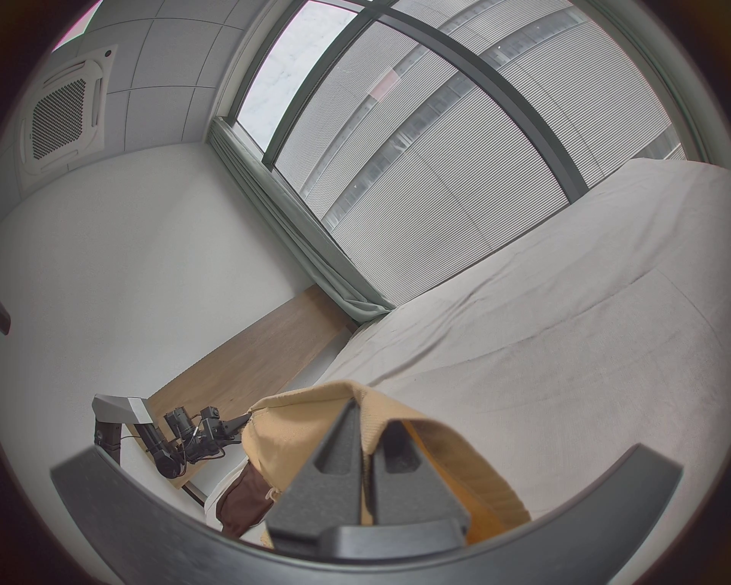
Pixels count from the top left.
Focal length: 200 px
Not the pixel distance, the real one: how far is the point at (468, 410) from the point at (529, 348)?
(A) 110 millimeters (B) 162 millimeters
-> (B) 162 millimeters
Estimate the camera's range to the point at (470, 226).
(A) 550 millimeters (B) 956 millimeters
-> (B) 956 millimeters
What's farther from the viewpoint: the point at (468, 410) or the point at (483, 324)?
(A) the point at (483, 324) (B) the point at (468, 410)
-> (A) the point at (483, 324)
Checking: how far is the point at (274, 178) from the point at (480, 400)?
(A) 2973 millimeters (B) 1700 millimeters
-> (B) 1700 millimeters
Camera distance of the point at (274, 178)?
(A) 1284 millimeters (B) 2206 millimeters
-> (A) 1284 millimeters
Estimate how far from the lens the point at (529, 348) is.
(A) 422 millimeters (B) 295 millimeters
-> (B) 295 millimeters
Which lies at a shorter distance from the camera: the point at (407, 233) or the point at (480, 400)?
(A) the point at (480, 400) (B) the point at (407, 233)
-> (A) the point at (480, 400)
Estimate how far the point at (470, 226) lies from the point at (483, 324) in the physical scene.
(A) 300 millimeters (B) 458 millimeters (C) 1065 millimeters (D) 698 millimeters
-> (D) 698 millimeters
